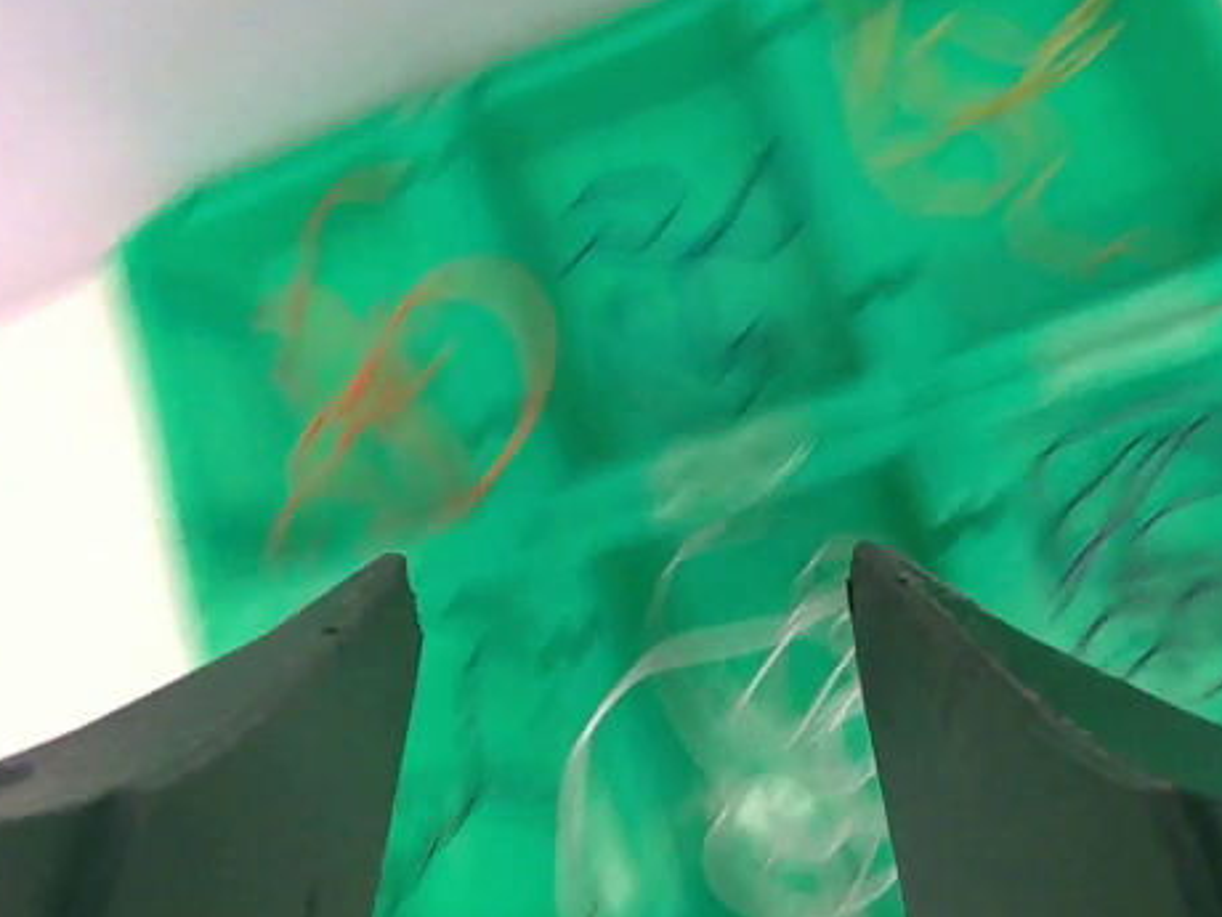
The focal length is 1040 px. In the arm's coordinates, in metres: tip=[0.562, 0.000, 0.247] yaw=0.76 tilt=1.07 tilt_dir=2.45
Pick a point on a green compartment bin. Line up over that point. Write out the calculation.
Green compartment bin: at (856, 275)
Where the gripper would land: (775, 605)
Error right in the image: about 0.032 m
Error up in the image: about 0.092 m
Image right, in the arm's axes = (cos(yaw), sin(yaw)) = (cos(0.76), sin(0.76)) = (0.725, 0.689)
Image up, in the arm's axes = (-sin(yaw), cos(yaw)) = (-0.689, 0.725)
Move = error right * image right + error up * image up = 0.032 * (0.725, 0.689) + 0.092 * (-0.689, 0.725) = (-0.040, 0.089) m
Target = tip + move = (0.562, 0.000) + (-0.040, 0.089) = (0.522, 0.089) m
Length of the move = sqrt((-0.040)^2 + 0.089^2) = 0.098 m
Lined up to begin with (within 0.02 m)? 0.098 >= 0.02, so no
